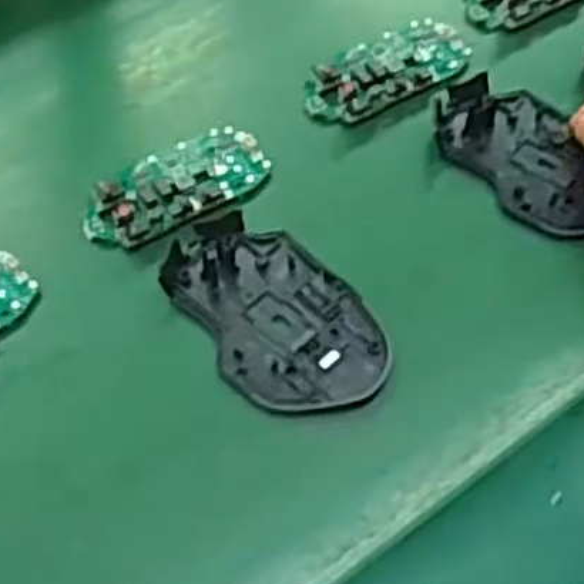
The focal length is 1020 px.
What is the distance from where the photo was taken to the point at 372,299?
1.589ft

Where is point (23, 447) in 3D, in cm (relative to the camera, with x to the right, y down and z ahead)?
(-11.9, 6.9, 44.6)

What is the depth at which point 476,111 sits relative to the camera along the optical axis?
0.554 meters

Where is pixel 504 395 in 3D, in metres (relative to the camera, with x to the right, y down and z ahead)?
(0.094, 0.046, 0.452)

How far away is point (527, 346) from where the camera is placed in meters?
0.465

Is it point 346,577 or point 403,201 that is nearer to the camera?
point 346,577

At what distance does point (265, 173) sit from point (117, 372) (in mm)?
134

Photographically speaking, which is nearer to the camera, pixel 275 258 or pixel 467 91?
pixel 275 258

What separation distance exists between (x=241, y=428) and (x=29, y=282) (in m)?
0.126

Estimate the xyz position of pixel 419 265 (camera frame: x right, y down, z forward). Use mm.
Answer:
(61, -13, 497)

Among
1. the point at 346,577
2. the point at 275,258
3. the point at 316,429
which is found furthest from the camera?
the point at 275,258

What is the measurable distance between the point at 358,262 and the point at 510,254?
0.073m

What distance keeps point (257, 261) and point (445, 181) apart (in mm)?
110

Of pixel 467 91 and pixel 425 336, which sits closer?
pixel 425 336

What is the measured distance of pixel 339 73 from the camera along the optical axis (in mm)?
560

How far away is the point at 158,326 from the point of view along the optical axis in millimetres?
477

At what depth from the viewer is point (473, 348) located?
0.467 metres

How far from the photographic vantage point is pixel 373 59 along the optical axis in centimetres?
57.3

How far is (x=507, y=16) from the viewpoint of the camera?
600 mm

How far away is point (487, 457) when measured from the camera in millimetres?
436

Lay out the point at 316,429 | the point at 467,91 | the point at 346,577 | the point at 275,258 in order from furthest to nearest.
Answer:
1. the point at 467,91
2. the point at 275,258
3. the point at 316,429
4. the point at 346,577

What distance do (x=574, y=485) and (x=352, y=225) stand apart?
16.7cm

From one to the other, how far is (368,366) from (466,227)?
97mm
